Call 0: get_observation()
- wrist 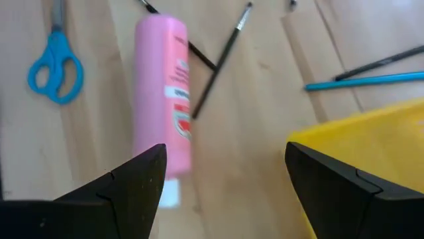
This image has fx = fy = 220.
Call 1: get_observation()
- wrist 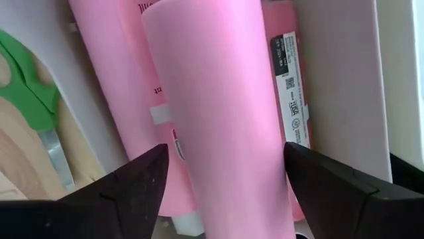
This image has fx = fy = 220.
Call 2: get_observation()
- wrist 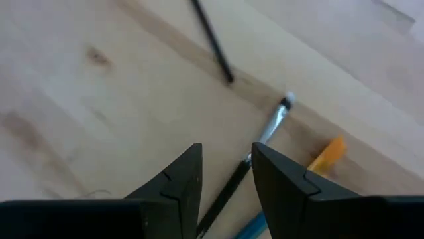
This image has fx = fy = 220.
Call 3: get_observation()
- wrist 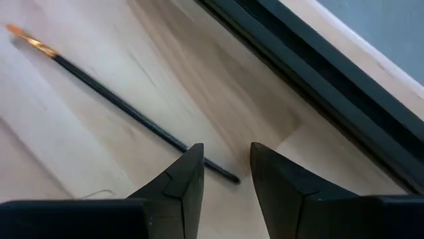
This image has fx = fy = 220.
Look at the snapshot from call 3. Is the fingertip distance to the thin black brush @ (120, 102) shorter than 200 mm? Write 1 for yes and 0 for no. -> 1
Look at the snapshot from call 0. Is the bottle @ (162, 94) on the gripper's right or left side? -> left
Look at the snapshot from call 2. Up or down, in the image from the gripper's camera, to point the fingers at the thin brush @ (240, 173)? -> down
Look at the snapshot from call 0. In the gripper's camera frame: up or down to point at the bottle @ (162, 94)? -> up
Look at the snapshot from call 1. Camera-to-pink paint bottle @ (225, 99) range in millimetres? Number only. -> 86
